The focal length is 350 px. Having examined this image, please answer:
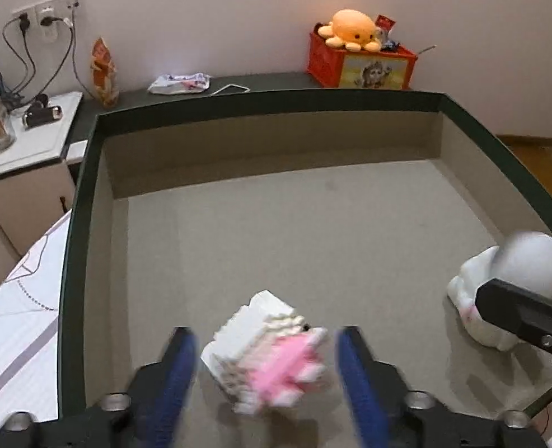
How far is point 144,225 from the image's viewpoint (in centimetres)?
21.0

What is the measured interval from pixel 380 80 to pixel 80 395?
119.5 cm

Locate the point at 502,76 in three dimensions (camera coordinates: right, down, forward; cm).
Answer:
(122.3, -81.4, 144.8)

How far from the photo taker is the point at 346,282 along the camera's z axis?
0.628 feet

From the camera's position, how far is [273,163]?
0.252 metres

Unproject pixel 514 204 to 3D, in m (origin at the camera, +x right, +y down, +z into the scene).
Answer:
(0.175, -0.017, 0.209)

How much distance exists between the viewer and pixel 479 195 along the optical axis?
243 millimetres

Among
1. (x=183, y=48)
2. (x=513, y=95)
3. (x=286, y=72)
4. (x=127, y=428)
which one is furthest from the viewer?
(x=513, y=95)

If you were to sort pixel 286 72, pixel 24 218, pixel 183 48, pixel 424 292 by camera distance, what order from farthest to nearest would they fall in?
pixel 286 72 > pixel 183 48 > pixel 24 218 > pixel 424 292

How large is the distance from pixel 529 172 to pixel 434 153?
10.2 cm

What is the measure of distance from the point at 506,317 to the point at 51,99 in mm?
1258

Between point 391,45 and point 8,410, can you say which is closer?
point 8,410

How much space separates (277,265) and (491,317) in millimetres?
119

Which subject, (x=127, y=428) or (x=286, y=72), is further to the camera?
(x=286, y=72)

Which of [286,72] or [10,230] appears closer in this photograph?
[10,230]

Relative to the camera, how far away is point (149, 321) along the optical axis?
16.5cm

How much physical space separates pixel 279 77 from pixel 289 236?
106.1 cm

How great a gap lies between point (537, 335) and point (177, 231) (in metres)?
0.198

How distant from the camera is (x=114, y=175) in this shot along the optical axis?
0.218m

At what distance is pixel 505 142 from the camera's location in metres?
1.830

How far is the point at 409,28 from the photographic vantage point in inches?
45.82

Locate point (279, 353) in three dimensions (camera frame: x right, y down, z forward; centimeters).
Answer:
(0.1, 4.6, 11.6)

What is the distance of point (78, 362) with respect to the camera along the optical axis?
0.106m
